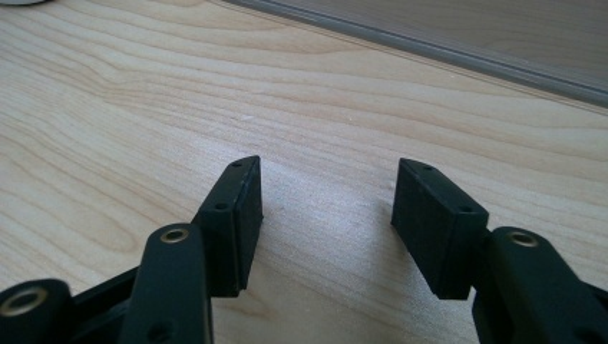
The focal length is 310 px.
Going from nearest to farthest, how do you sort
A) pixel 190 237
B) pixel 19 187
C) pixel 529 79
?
1. pixel 190 237
2. pixel 19 187
3. pixel 529 79

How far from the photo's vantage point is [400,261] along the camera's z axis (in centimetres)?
10.5

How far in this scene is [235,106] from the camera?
13.6 centimetres

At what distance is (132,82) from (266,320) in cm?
11.9

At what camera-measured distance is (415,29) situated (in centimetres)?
16.1

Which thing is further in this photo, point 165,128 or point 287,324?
point 165,128

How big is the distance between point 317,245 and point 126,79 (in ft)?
0.380

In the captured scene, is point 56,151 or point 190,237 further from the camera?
point 56,151

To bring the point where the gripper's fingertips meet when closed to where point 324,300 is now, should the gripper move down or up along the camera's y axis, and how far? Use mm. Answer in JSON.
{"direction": "down", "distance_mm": 34}

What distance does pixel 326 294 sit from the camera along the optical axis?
0.100 meters

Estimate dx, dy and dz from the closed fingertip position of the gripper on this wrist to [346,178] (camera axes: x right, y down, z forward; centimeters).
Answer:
(0.8, -0.4, 0.8)

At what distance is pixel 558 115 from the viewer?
0.449 ft

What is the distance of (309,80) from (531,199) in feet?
0.336

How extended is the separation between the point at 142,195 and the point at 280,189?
0.168 ft

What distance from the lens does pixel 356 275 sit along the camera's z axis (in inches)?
4.04

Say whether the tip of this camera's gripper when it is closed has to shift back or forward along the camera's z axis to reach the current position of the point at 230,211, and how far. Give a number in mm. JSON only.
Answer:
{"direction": "back", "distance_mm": 46}

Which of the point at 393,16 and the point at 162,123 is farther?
the point at 393,16

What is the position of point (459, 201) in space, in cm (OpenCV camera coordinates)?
(3.6, 0.7, 7.2)

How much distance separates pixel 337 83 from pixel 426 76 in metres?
0.043

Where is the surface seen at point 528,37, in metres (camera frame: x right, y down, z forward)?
(0.116, -0.069, 0.159)

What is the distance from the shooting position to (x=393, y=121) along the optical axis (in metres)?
0.134

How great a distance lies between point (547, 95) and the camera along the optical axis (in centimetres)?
14.2

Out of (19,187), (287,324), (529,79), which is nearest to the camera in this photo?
(287,324)

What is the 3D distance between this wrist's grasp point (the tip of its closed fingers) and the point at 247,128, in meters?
0.045

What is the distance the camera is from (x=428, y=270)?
77 millimetres

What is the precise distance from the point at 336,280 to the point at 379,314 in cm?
1.7

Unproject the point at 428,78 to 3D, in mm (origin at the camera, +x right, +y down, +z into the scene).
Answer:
(59, -44, 146)
